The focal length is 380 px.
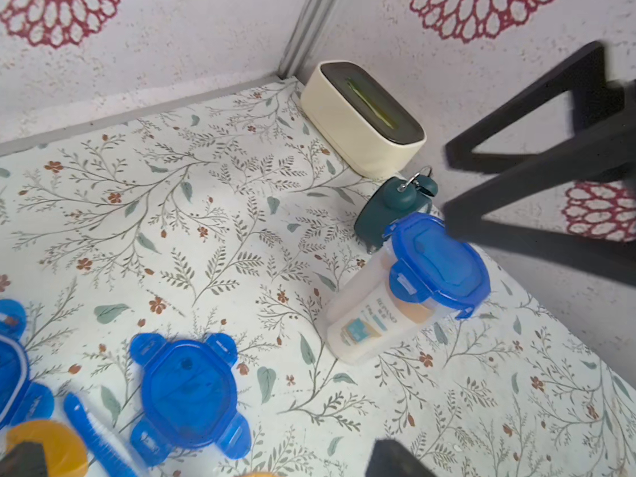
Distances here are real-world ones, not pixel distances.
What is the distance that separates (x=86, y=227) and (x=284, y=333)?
22.8cm

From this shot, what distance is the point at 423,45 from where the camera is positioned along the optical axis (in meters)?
0.670

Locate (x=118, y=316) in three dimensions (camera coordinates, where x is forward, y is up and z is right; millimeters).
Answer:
(315, -67, -180)

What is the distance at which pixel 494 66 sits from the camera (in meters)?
0.633

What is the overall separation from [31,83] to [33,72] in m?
0.011

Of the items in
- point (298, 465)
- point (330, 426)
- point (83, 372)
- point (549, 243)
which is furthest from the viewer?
point (330, 426)

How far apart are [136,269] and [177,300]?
0.051m

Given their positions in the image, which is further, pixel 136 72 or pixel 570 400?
pixel 570 400

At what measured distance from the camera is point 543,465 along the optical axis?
19.62 inches

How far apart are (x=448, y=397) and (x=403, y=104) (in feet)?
1.476

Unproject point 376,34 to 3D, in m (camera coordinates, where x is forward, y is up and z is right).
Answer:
(0.699, 0.322, 0.088)

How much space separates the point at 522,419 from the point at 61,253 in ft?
1.779

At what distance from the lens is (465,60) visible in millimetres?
648

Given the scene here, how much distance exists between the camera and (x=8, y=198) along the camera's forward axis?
315 mm

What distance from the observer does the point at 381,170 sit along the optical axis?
0.628 m

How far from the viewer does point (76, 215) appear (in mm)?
344

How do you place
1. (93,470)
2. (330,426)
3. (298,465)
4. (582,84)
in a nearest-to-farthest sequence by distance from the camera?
(582,84) → (93,470) → (298,465) → (330,426)

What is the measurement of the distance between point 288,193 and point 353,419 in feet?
0.896

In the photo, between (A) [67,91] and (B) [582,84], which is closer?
(B) [582,84]

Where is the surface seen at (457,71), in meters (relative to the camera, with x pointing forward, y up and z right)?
(0.658, 0.237, 0.198)

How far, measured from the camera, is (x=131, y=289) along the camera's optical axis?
33.5 centimetres

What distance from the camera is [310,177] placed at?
571mm
